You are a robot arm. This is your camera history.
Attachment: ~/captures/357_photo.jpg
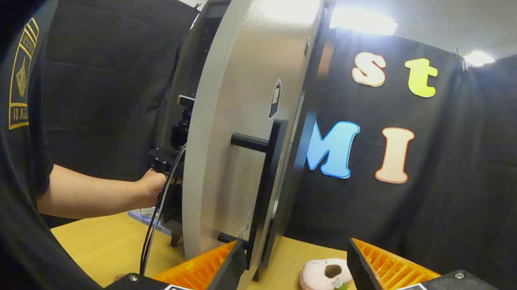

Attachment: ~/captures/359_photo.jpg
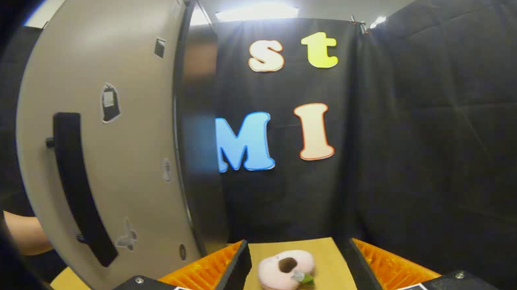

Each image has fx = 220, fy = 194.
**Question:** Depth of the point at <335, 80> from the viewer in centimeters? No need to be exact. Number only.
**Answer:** 104

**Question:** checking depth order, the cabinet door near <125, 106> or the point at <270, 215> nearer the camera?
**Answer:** cabinet door near <125, 106>

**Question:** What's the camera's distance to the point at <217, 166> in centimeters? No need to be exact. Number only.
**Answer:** 74

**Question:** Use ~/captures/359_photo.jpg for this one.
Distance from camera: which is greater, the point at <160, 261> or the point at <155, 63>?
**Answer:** point at <155, 63>

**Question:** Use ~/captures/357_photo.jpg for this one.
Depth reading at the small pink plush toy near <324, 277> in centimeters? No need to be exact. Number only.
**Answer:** 49

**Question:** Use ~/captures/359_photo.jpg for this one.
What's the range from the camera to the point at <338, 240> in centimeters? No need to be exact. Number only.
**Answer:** 93

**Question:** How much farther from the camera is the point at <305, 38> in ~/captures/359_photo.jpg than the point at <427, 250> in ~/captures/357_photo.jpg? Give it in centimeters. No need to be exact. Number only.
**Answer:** 53

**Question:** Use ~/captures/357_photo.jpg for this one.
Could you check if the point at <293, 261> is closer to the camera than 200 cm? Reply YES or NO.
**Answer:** YES

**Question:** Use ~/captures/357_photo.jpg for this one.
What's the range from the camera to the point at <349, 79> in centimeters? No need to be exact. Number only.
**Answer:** 105

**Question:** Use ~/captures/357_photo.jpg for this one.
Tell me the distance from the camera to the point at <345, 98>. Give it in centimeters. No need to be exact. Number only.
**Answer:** 104

